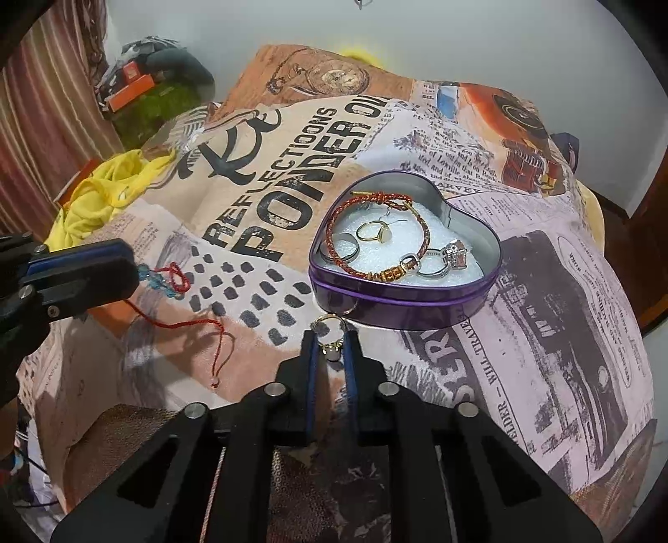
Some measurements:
Q1. how much deeper in the frame is the printed newspaper-pattern cloth at <543, 293> than the point at <340, 485>
(in cm) Round it.
A1. Around 4cm deeper.

Q2. how much deeper in the frame is the point at <185, 296> than the purple heart-shaped tin at <401, 307>
(in cm) Round it.
A2. Around 3cm deeper.

Q3. how much deeper in the frame is the point at <433, 323> than the point at <395, 489>
(in cm) Round it.
A3. Around 7cm deeper.

Q4. how much deeper in the frame is the point at <209, 130> than the point at <506, 327>
(in cm) Round it.
A4. Around 33cm deeper.

Q5. Given 30cm, is the point at <407, 95> nearer the camera than that? True or false?
A5. False.

Q6. Work out how far the point at <340, 485> is from the printed newspaper-pattern cloth at <543, 293>. (in cm) Round it.
A6. About 16cm apart.

Q7. Distance between the point at <506, 327> and the purple heart-shaped tin at <401, 307> please
(in cm) Round it.
A7. I get 7cm.

Q8. Any idea how far the point at <407, 95> is from the point at <185, 296> in cm? Round it.
A8. I'd say 57cm.

